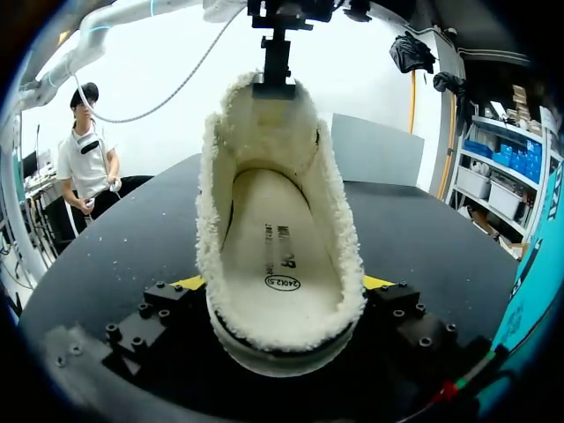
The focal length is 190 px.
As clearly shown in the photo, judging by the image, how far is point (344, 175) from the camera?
380 mm

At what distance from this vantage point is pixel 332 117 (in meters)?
0.326

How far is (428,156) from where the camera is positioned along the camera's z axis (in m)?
1.498

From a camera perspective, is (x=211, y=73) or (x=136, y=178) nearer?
(x=136, y=178)

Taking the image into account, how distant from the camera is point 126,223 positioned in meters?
0.165

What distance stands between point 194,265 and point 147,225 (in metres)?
0.099

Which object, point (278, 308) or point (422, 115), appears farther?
point (422, 115)

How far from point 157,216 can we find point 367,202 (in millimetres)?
306

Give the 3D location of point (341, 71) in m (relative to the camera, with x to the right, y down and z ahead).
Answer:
(0.499, -1.193, 1.217)

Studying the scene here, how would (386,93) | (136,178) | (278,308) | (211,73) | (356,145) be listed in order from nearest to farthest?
(278,308) < (356,145) < (136,178) < (211,73) < (386,93)

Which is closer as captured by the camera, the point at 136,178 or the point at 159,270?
the point at 159,270

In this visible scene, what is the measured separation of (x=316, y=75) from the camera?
1.241 m

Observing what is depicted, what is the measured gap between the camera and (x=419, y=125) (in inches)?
56.96

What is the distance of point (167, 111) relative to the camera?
1153 millimetres

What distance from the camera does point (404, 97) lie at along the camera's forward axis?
4.136 feet

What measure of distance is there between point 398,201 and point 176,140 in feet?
5.179

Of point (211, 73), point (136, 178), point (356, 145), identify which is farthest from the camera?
point (211, 73)

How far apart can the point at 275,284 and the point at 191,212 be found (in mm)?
159

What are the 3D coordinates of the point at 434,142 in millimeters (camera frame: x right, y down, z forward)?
(1620, -727, 1394)

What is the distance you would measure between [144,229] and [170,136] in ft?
4.895

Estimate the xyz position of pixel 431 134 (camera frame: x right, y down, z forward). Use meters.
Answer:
(1.585, -0.813, 1.394)

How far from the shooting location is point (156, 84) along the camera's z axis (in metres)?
0.996

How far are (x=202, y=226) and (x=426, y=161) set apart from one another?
2.230m
